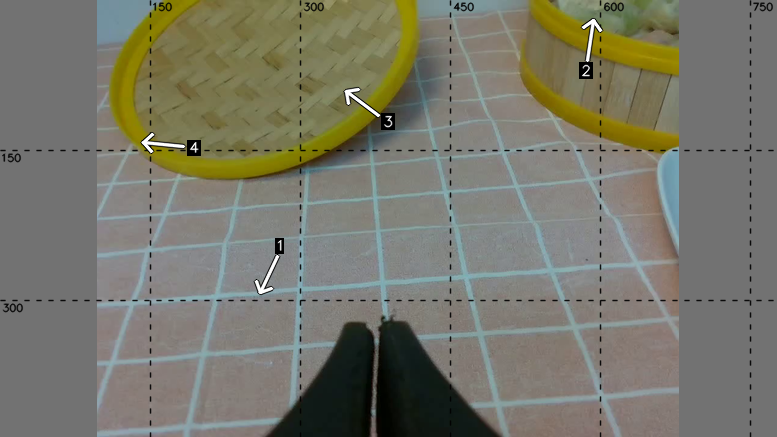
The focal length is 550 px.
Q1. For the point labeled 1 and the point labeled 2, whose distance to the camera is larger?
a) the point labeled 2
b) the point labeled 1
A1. a)

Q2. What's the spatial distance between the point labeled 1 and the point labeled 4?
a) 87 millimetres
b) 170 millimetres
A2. b)

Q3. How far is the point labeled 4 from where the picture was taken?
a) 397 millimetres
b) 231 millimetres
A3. a)

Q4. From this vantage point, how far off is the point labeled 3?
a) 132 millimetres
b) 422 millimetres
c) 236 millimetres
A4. b)

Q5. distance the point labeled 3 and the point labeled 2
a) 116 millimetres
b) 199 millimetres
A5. b)

